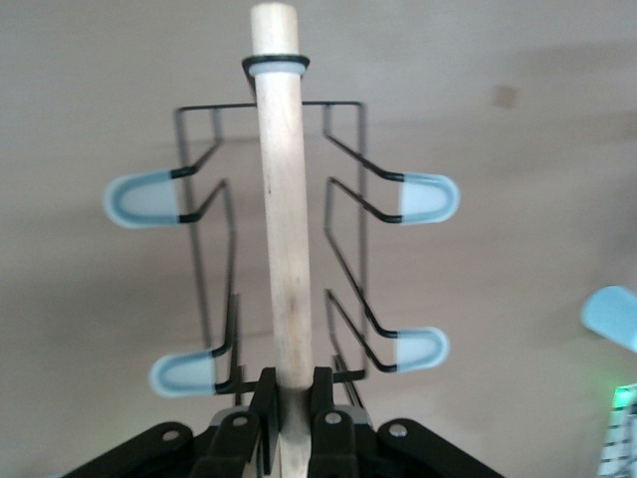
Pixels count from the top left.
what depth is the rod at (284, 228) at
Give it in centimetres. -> It's roughly 12.9 centimetres from the lens.
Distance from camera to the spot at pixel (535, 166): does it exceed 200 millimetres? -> yes
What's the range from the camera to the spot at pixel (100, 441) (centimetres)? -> Close to 53.4 centimetres.
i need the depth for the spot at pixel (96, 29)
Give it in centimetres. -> 37.9 centimetres from the camera.
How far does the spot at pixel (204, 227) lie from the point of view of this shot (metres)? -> 0.457 metres or so.
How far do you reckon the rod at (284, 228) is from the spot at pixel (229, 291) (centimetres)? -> About 37.4 centimetres, straight-line.
